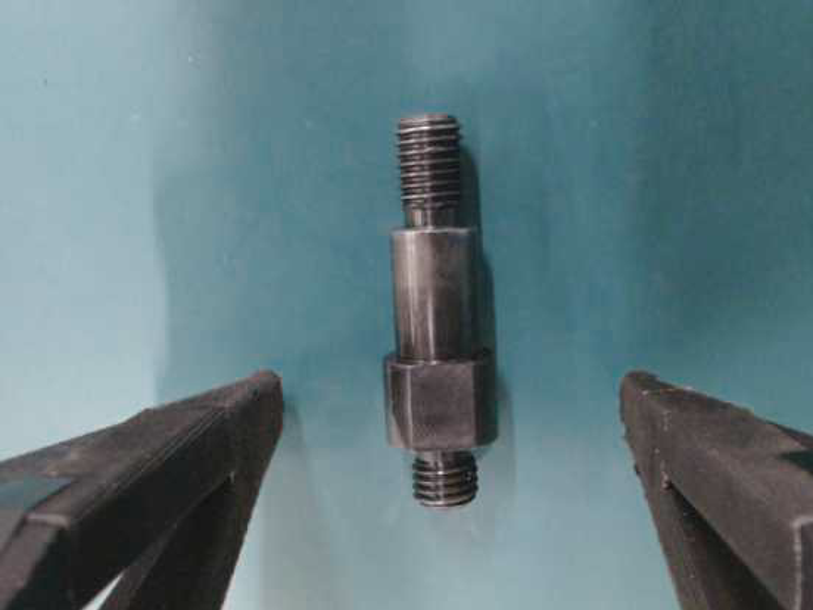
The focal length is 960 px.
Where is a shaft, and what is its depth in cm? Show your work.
Location: (438, 311)
Endpoints: (431, 115), (444, 506)
Size in pixels = sqrt((444 - 431)**2 + (506 - 115)**2) = 391 px
Actual size ~ 6.4 cm
Depth = focal length * actual size / size in pixels = 960 * 6.4 / 391 = 15.7 cm
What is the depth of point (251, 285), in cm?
16.7
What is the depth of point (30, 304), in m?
0.17
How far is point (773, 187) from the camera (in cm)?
16.8
